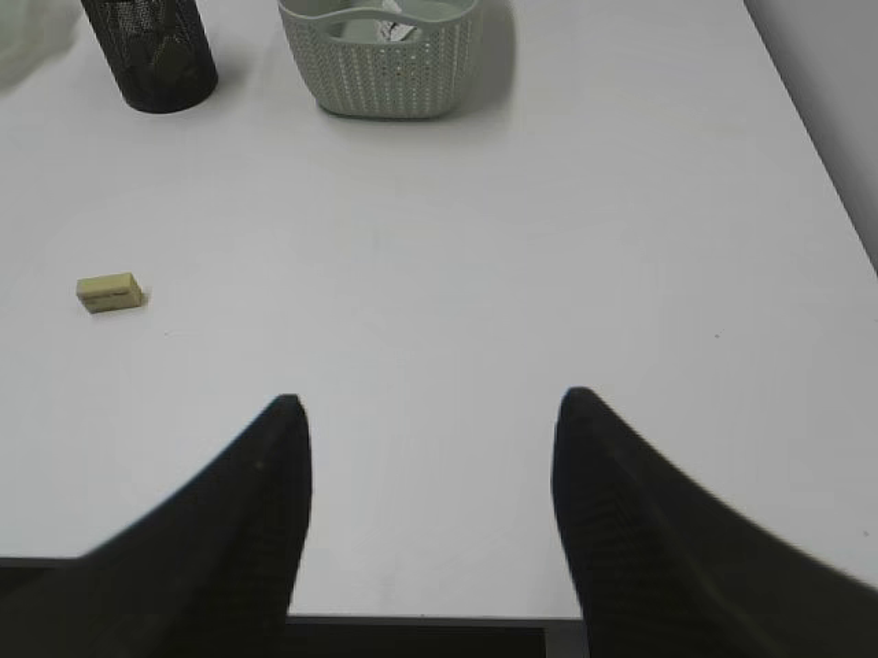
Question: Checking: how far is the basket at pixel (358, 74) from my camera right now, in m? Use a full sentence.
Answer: The z-distance from the camera to the basket at pixel (358, 74) is 0.487 m.

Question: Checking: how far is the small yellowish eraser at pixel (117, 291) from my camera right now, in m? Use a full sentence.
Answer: The z-distance from the camera to the small yellowish eraser at pixel (117, 291) is 0.407 m.

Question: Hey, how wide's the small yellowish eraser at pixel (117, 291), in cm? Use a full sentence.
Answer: The true width of the small yellowish eraser at pixel (117, 291) is 2.2 cm.

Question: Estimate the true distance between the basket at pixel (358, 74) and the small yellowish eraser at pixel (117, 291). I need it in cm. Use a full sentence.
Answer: From the basket at pixel (358, 74) to the small yellowish eraser at pixel (117, 291) it is 22.3 cm.

